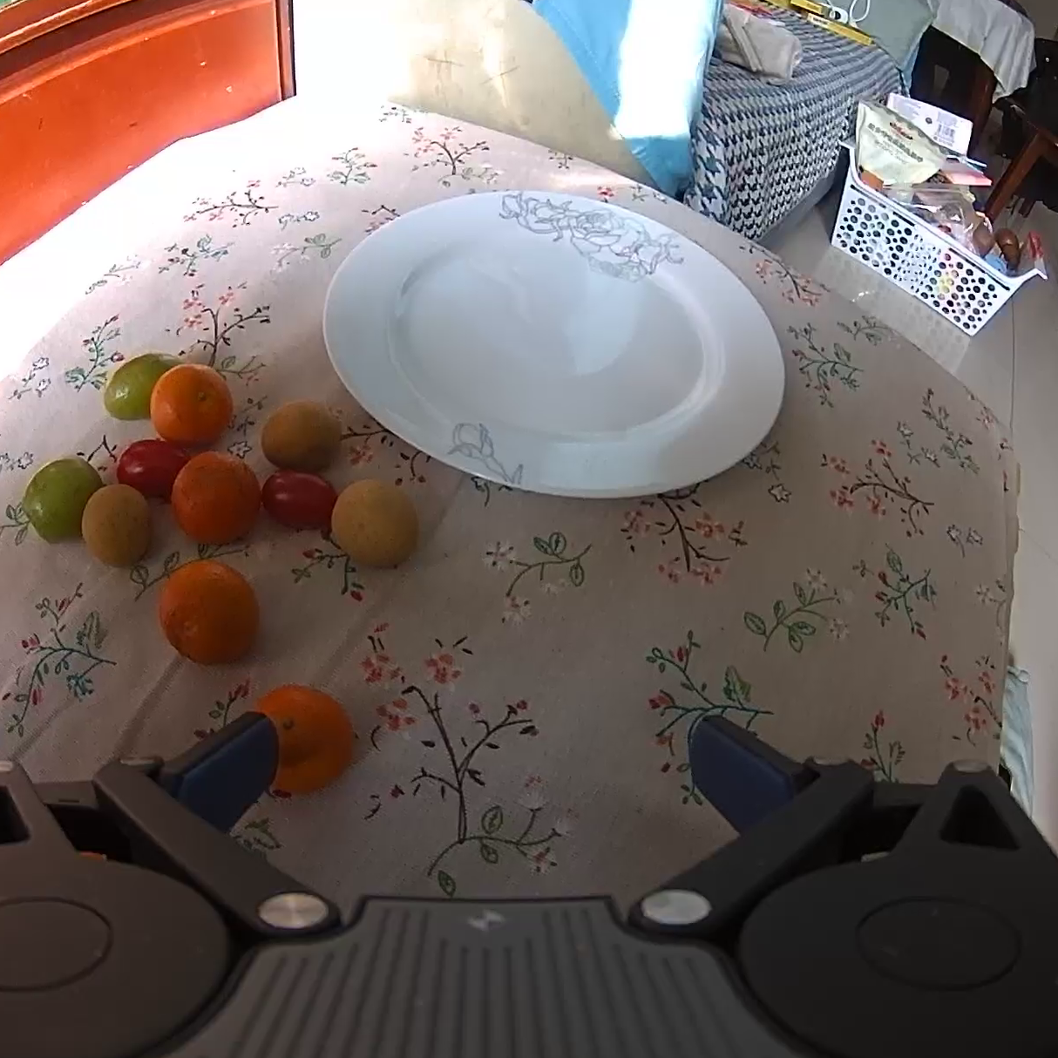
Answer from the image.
> Any idea how wide the brown fruit at pixel 373,518 is? Tell me briefly.
1.1 inches
> From this vantage point, how far off is the white plate at pixel 538,342? Tell me briefly.
The depth is 10.5 inches.
> Between the white plate at pixel 538,342 and the blue cushion at pixel 640,42, what's the distance? Tell me briefly.
Around 8.4 inches, point to point.
